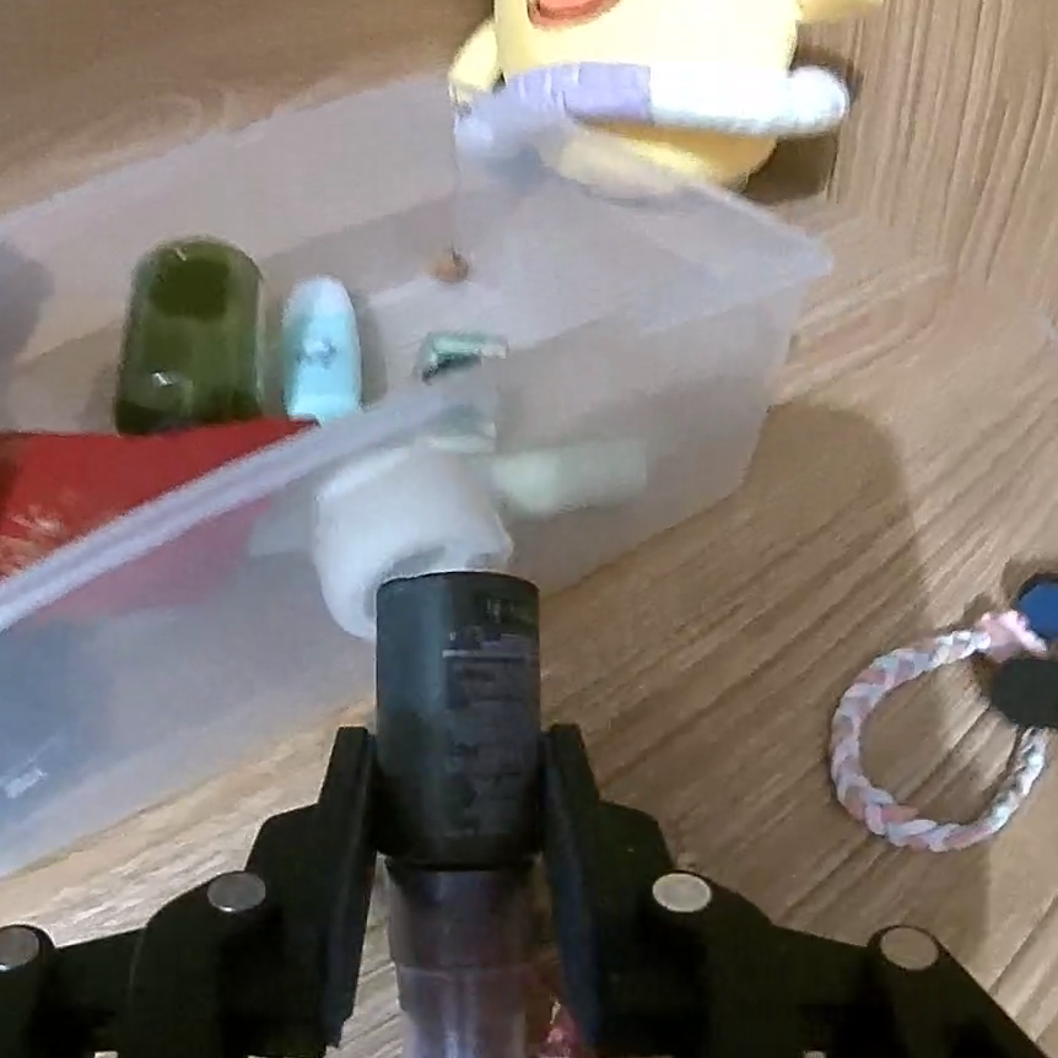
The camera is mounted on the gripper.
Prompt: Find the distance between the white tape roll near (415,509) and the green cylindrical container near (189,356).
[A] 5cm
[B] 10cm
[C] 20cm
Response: [B]

